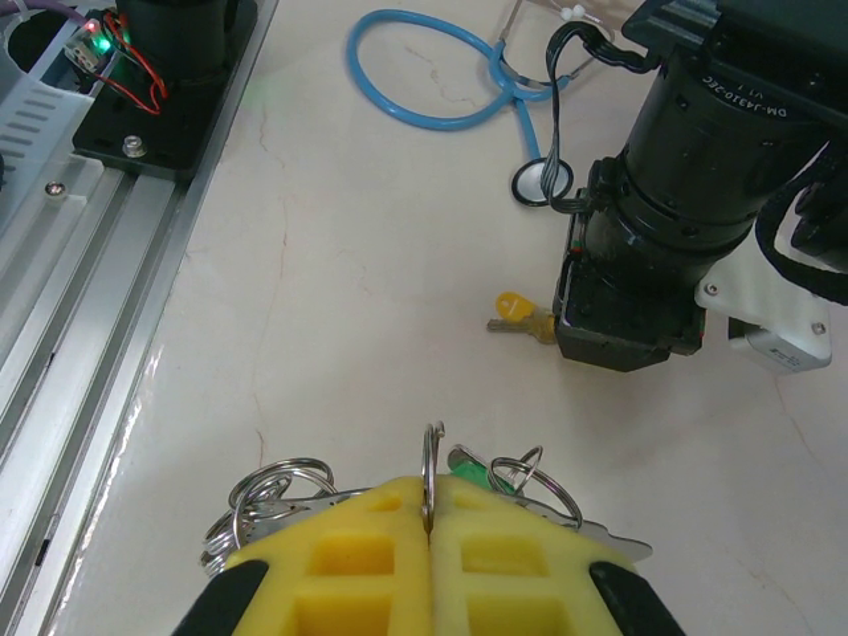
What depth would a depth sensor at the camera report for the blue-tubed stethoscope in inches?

17.6 in

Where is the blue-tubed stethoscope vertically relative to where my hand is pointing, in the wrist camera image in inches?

1.9 in up

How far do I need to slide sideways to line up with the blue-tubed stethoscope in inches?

3.1 in to the right

